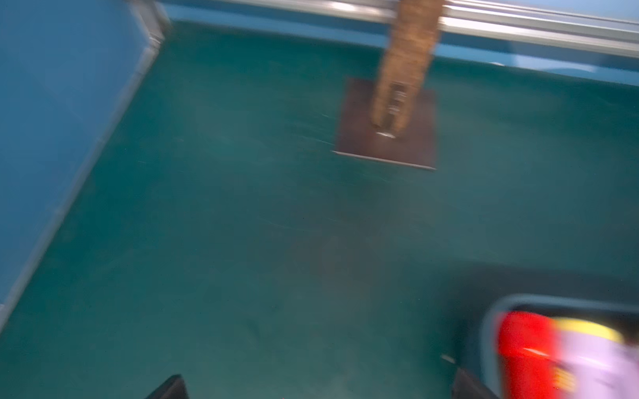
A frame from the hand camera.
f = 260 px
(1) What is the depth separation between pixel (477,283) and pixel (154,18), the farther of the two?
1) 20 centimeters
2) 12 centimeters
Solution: 1
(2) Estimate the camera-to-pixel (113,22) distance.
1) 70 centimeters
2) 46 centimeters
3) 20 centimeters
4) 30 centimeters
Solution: 2
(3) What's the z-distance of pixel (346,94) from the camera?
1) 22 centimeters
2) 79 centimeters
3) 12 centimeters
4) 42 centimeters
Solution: 4
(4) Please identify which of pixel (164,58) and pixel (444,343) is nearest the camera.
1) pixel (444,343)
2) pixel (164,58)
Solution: 1
